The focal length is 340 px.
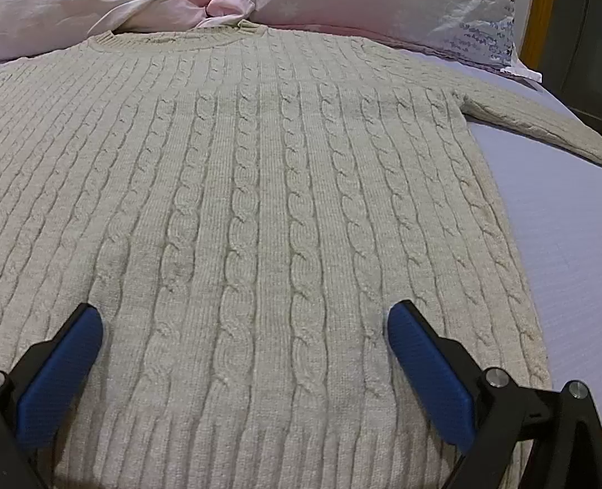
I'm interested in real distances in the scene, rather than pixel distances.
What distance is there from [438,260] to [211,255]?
0.10 m

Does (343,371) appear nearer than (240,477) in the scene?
No

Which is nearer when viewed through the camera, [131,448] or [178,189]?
[131,448]

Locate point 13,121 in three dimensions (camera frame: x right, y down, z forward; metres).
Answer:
(-0.231, -0.098, 0.195)

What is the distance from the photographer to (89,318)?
96mm

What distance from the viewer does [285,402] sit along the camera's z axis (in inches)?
4.01

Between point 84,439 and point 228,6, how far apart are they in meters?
0.46

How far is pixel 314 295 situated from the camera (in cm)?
13.0

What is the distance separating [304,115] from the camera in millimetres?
218

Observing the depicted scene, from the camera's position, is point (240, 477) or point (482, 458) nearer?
point (482, 458)

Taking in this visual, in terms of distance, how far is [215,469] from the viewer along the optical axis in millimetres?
85

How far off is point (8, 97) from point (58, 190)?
208 mm

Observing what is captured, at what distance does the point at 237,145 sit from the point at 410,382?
0.15 metres

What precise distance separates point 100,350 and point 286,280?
75mm

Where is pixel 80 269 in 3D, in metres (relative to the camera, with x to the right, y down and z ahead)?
(-0.089, 0.012, 0.120)

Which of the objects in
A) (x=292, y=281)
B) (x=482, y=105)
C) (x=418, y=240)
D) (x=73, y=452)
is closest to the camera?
(x=73, y=452)

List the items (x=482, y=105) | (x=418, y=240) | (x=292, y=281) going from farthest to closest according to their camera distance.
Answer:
1. (x=482, y=105)
2. (x=418, y=240)
3. (x=292, y=281)

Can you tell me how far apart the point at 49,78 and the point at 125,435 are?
13.71 inches

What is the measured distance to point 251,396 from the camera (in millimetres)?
102

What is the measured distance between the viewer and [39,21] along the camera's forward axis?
0.29 metres

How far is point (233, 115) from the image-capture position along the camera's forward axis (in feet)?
0.70

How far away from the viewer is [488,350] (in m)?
0.12

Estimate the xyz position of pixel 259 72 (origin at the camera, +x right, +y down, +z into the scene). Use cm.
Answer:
(-3.2, -14.7, 26.8)
